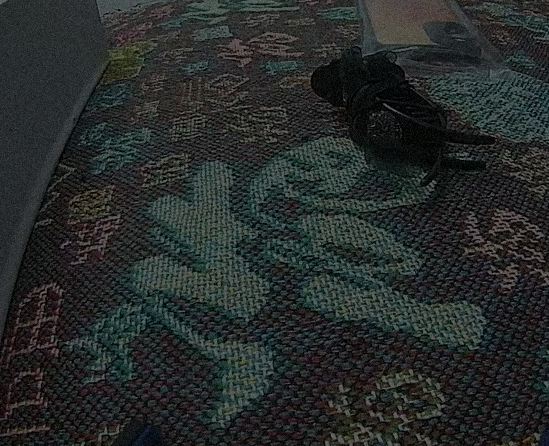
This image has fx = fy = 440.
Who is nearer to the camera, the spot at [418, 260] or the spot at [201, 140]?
the spot at [418, 260]
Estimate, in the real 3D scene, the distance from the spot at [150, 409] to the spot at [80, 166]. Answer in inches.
5.9 inches
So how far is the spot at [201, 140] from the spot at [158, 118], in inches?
1.7 inches
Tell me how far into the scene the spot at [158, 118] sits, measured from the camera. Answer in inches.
9.6 inches
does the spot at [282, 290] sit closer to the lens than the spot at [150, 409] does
no
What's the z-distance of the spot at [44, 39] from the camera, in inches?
8.5 inches
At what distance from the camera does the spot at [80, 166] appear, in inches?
8.7 inches
